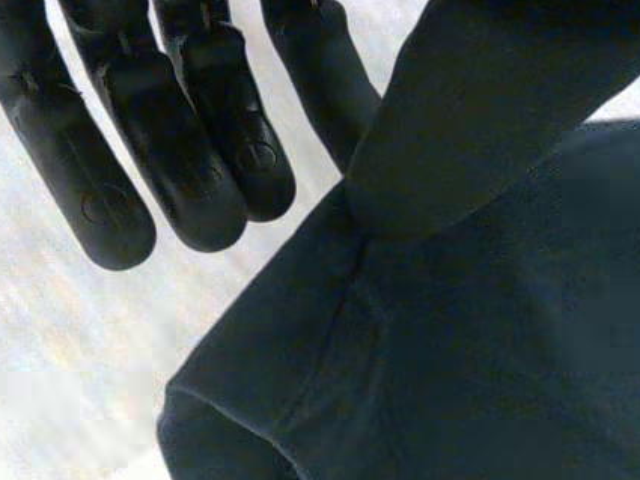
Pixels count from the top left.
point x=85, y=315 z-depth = 565 millimeters.
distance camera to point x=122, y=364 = 574 millimeters.
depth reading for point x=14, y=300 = 546 millimeters.
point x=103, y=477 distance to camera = 566 millimeters.
